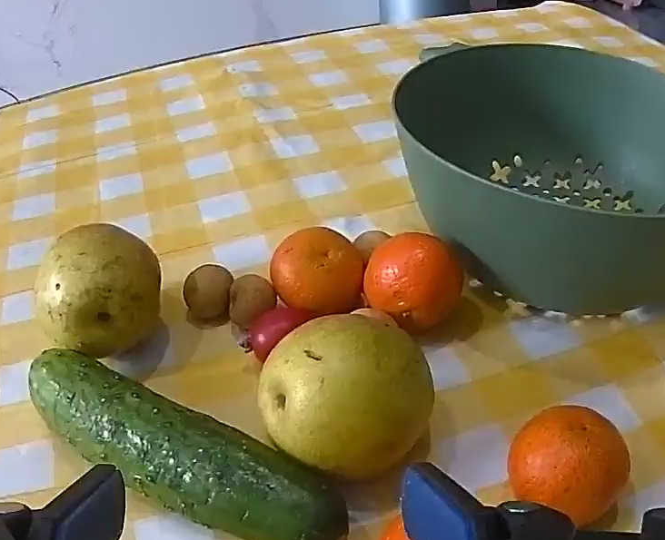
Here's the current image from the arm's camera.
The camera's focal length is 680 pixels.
spatial distance the spot at <385, 502> to the spot at <490, 57> (centimeters) = 27.6
the spot at <362, 91> observed depth (centimeters) = 53.8
depth of the spot at <340, 276> (centimeters) = 31.3
